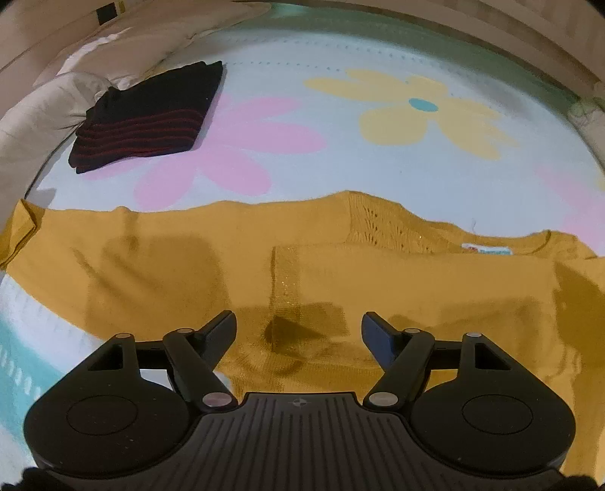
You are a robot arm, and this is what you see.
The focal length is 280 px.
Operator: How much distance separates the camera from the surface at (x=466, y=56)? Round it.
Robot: ~0.52m
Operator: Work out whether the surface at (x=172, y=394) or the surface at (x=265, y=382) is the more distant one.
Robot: the surface at (x=265, y=382)
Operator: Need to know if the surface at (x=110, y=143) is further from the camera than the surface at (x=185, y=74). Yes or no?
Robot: no
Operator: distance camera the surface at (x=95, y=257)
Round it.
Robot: ~0.20m
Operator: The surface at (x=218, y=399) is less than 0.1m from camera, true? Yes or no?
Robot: yes
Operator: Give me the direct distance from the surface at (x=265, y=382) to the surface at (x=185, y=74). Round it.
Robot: ~0.46m
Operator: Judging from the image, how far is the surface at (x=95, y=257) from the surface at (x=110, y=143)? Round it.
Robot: ~0.17m
